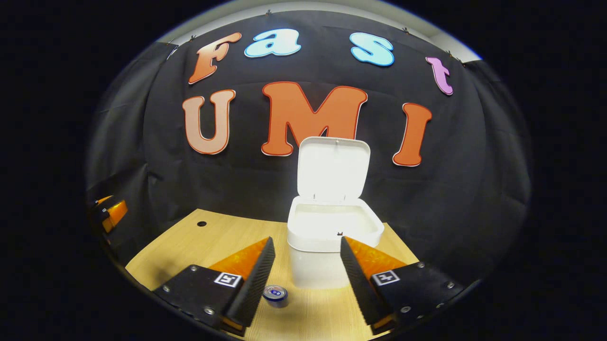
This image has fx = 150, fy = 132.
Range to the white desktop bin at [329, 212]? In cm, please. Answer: 43.0 centimetres
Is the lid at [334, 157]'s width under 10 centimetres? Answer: No
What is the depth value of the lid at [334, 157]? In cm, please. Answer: 39.4 centimetres
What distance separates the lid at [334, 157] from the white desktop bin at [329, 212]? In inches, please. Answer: 7.2 inches
